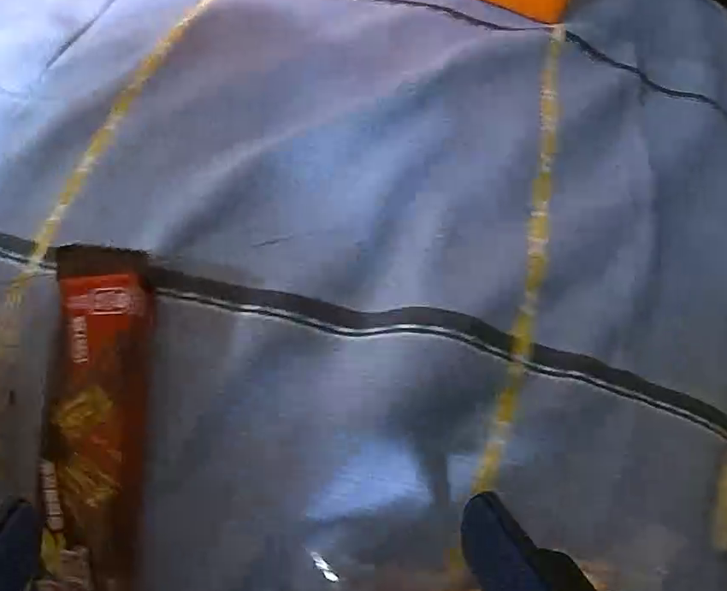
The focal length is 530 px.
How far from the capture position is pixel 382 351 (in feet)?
0.443

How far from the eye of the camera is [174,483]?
114 millimetres

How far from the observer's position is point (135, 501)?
4.33 inches

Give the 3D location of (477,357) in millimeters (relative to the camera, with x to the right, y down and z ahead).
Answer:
(31, 16, 138)

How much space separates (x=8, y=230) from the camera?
14.0cm

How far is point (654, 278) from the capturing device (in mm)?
159

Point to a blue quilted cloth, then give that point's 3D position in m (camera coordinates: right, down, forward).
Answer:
[337,127], at (-0.007, -0.055, 0.169)

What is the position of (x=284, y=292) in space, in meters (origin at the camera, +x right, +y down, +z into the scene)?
(-0.021, -0.001, 0.140)

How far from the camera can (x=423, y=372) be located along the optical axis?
134 mm

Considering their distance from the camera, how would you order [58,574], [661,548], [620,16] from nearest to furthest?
[58,574]
[661,548]
[620,16]

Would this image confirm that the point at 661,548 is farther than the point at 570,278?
No

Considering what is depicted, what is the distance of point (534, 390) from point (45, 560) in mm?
133

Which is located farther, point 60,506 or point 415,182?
point 415,182

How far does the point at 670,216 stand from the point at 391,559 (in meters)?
0.154

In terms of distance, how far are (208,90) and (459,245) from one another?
102mm

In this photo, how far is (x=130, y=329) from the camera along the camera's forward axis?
0.127m

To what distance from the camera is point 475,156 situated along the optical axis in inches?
6.68
